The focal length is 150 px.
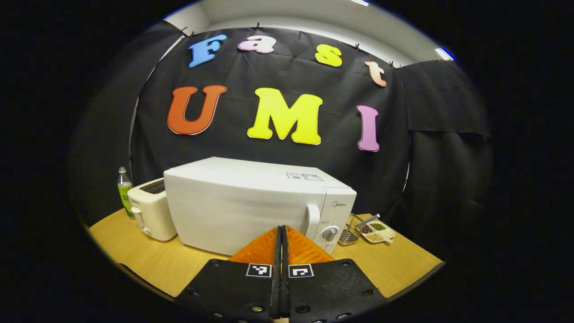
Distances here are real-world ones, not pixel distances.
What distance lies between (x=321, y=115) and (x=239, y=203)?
0.64 metres

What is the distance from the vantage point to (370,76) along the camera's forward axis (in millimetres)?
709

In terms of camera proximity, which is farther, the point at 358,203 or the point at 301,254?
the point at 358,203

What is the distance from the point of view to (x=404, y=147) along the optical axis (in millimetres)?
747

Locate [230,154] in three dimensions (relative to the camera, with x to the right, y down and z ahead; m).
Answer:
(-0.253, -0.049, 0.635)

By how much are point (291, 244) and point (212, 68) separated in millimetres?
938

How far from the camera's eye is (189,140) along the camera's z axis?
0.58 metres

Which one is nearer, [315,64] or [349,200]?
[349,200]

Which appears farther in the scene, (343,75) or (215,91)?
(343,75)

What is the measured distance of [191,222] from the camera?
25.5cm

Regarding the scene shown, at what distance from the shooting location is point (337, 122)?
0.70 m

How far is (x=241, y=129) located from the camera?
2.088 ft

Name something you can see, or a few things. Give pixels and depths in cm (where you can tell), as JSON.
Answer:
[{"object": "wooden table", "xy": [147, 264]}, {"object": "green-labelled bottle", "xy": [124, 190]}, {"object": "white microwave", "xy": [251, 202], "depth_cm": 25.7}, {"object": "cream toaster", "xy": [150, 208]}, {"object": "small wire basket", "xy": [350, 233]}]

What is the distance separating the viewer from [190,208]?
24.8cm

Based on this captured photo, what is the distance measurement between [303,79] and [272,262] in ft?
2.80

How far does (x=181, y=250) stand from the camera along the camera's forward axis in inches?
9.77

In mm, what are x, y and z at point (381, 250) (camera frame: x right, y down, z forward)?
(345, 349, 331)

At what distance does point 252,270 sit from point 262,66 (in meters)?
0.90
